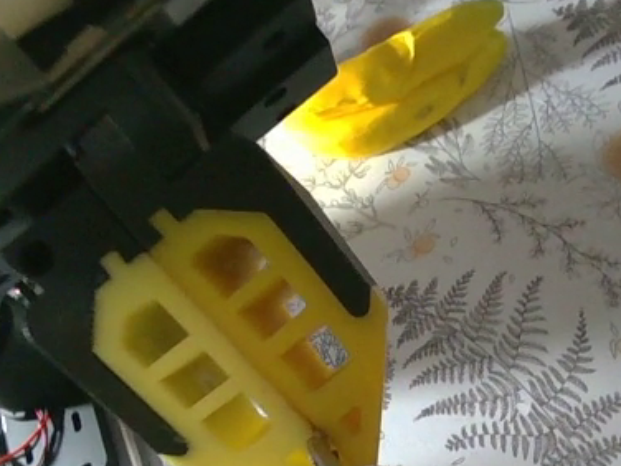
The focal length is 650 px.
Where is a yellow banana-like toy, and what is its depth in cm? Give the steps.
Pixel: (413, 65)
Edges: (300, 141), (505, 34)
Apparent size = sqrt((505 - 300)**2 + (141 - 34)**2) = 231 px
Actual size ~ 14.9 cm
Depth = focal length * actual size / apparent size = 650 * 14.9 / 231 = 41.9 cm
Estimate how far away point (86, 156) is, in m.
0.105
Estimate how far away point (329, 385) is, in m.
0.119
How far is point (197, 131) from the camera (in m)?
0.106
